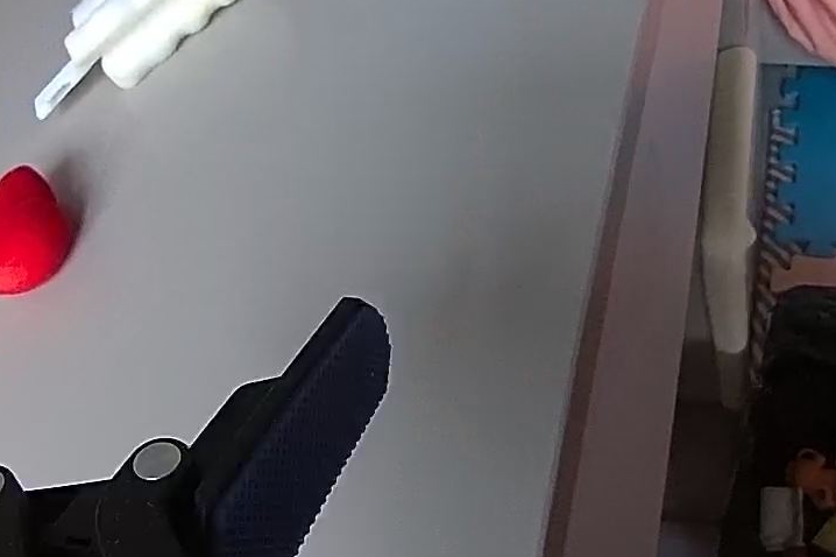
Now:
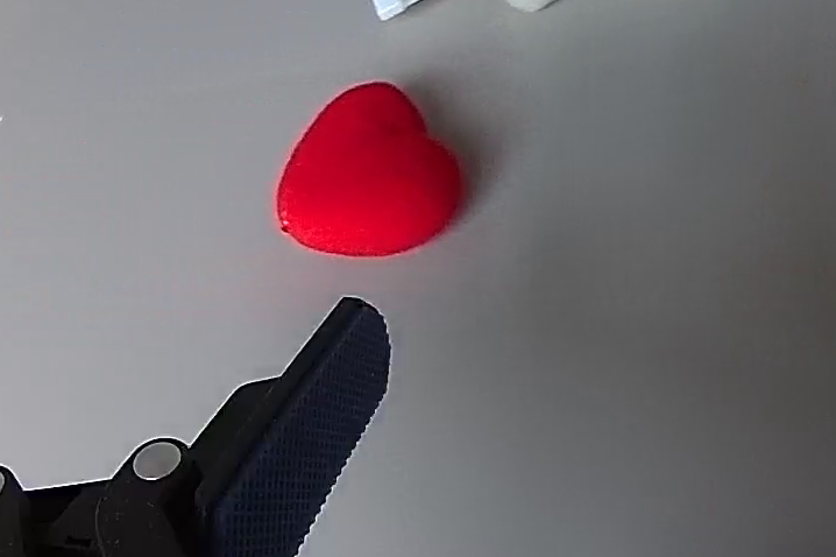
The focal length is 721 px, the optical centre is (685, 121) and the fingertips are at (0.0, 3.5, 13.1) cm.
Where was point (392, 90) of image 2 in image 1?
[29, 170]
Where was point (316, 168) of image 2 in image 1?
out of view
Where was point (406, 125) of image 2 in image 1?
[31, 194]
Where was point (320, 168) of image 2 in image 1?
out of view
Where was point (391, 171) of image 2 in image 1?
[17, 229]
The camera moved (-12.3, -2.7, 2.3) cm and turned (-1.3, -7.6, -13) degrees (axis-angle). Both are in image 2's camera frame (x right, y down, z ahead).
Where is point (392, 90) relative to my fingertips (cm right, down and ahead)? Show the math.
In image 1: (29, 170)
Lens distortion: too large to triangulate
Depth ≈ 17.3 cm
Right of the camera ≈ -7.5 cm
Down from the camera ≈ -0.8 cm
From the fingertips = (right, down, depth) − fingertips = (-7.5, -0.8, 17.3) − (0.0, 3.5, 13.1) = (-7.5, -4.3, 4.2) cm
Between the fingers? no
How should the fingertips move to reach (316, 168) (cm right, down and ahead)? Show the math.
In image 1: out of view, so can't triangulate
Depth ≈ 15.5 cm
Right of the camera ≈ -8.8 cm
Down from the camera ≈ 1.1 cm
From the fingertips = (right, down, depth) − fingertips = (-8.8, 1.1, 15.5) − (0.0, 3.5, 13.1) = (-8.8, -2.4, 2.4) cm
Between the fingers? no
